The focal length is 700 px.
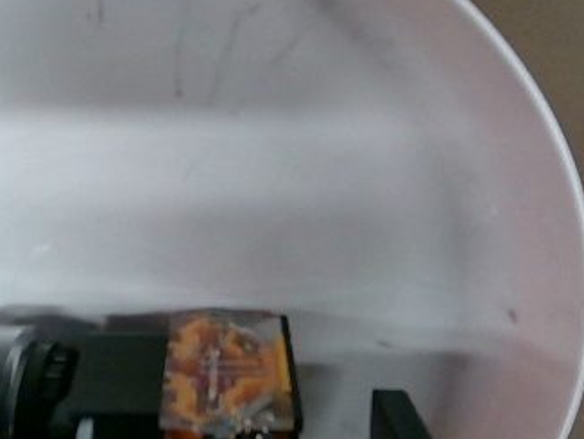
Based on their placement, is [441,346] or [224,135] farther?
[441,346]

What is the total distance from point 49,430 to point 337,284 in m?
0.065

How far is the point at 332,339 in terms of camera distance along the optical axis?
157 millimetres

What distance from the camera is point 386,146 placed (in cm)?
13.9

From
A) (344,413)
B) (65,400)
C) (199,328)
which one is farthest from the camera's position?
(344,413)

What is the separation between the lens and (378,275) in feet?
0.497

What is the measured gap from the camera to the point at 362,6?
0.123 metres

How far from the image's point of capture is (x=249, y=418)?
12.5cm

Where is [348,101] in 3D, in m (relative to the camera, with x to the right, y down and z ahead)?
(0.011, -0.023, 0.134)

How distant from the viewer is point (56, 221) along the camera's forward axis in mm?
139

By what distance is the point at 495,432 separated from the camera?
15.9 centimetres

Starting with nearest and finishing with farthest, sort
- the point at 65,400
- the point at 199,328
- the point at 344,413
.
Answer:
the point at 65,400, the point at 199,328, the point at 344,413

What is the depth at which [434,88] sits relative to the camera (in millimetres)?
131

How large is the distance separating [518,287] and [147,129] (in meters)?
0.081

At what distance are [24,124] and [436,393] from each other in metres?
0.106

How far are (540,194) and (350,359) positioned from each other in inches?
2.14

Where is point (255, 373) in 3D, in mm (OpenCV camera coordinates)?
(-7, 29, 134)

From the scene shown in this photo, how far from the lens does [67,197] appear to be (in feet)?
0.451

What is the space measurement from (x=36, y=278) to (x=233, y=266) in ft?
0.137

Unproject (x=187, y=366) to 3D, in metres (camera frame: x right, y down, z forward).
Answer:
(-0.020, 0.027, 0.132)

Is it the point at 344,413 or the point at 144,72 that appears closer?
the point at 144,72

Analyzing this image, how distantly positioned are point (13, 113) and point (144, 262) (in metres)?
0.041

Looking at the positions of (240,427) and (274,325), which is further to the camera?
(274,325)
